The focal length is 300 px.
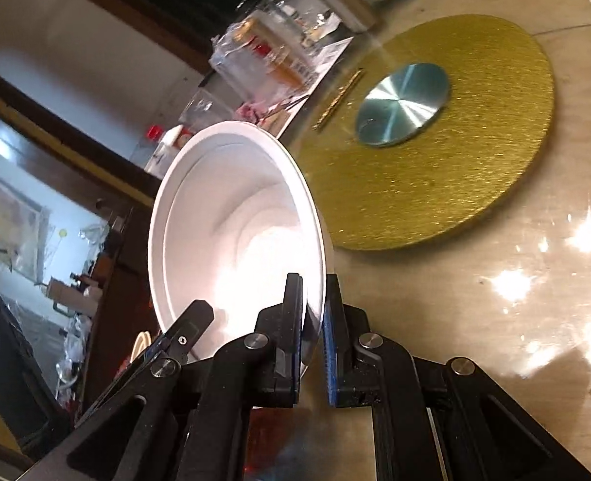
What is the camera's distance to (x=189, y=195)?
19.0 centimetres

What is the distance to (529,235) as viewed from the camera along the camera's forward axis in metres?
0.154

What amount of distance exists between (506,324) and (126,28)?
1.850m

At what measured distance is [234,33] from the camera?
42.9 cm

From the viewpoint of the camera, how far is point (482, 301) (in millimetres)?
166

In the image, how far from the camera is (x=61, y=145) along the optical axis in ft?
4.234

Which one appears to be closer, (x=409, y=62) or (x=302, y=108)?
(x=409, y=62)

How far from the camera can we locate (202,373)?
75mm

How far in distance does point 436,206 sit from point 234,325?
0.544 ft

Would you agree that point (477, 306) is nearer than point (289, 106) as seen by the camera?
Yes

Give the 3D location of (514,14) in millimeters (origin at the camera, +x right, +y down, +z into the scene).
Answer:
(257, -257, 202)

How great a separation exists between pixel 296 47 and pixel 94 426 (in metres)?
0.561

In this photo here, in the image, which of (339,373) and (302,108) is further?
(302,108)

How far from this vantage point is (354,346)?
7.9 cm

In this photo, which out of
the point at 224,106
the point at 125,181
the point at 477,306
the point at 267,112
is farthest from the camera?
the point at 125,181

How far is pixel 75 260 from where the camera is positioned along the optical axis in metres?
1.168

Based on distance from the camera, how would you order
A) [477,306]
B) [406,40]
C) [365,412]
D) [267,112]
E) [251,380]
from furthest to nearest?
[267,112] > [406,40] > [365,412] > [477,306] > [251,380]

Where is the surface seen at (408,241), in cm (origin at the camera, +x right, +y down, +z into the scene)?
(8.3, 0.2, 21.3)

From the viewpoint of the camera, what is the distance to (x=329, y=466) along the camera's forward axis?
19.1cm

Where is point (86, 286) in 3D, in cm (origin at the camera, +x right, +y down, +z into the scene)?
(-94.7, 22.9, 111.4)

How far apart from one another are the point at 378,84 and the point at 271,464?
1.387 ft

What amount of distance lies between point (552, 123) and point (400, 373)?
0.750 feet

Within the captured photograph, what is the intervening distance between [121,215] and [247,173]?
1638mm
